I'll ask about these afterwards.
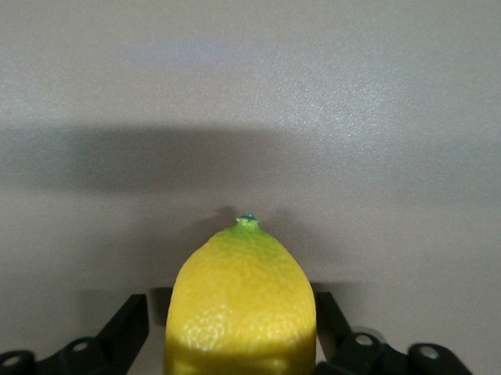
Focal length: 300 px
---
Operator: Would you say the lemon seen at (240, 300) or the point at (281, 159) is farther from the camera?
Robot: The point at (281, 159)
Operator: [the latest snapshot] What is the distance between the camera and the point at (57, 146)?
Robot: 138 millimeters
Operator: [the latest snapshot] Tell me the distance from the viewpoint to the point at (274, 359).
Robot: 96 millimeters
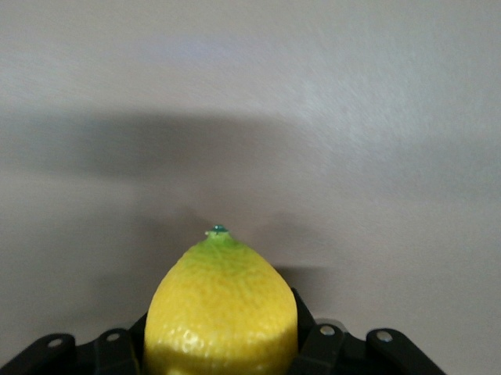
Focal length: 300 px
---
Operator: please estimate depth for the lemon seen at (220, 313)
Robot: 100 millimeters
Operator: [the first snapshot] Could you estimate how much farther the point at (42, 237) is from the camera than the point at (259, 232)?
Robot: 21 millimeters
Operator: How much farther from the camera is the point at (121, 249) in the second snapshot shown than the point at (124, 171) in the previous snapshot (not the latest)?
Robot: 25 millimeters
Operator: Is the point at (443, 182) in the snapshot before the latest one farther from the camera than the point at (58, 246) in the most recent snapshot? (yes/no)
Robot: No
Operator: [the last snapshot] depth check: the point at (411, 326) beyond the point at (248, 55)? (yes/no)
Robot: Yes
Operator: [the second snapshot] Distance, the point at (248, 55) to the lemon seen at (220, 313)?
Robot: 114 millimeters
